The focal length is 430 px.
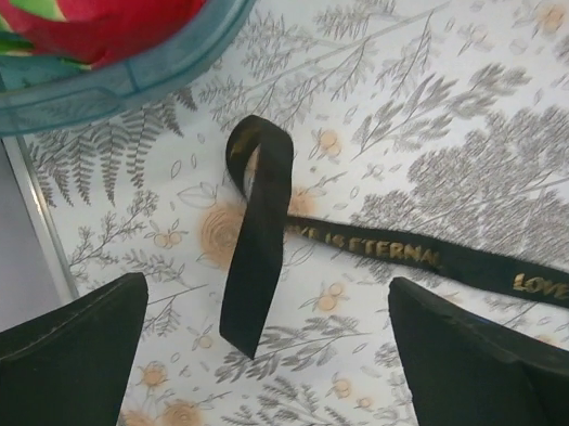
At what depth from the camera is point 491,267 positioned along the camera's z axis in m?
0.271

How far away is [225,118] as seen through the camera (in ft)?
0.903

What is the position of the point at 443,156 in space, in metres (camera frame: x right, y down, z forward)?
(0.099, -0.035, 0.268)

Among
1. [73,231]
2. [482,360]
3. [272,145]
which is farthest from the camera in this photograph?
[73,231]

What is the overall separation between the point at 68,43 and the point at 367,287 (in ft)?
0.723

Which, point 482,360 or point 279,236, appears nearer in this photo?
point 482,360

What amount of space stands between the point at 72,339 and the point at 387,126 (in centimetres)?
22.4

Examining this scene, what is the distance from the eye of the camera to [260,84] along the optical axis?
0.890 feet

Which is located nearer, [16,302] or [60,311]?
[60,311]

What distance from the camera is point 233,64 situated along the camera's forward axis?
27.1 cm

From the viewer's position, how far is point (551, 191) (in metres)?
0.265

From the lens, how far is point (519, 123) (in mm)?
262

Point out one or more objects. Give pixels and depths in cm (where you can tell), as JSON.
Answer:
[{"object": "flower-printed worktop", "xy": [474, 121], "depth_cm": 26.4}, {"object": "black ribbon", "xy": [268, 230]}, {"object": "teal tray", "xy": [94, 89], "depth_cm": 19.8}]

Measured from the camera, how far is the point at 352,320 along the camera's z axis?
0.930 feet

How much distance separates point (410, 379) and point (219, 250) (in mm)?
180

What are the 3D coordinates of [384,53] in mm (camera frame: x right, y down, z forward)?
(60, -96, 264)

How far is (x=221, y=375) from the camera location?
296mm

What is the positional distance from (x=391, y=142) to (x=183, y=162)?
0.440ft
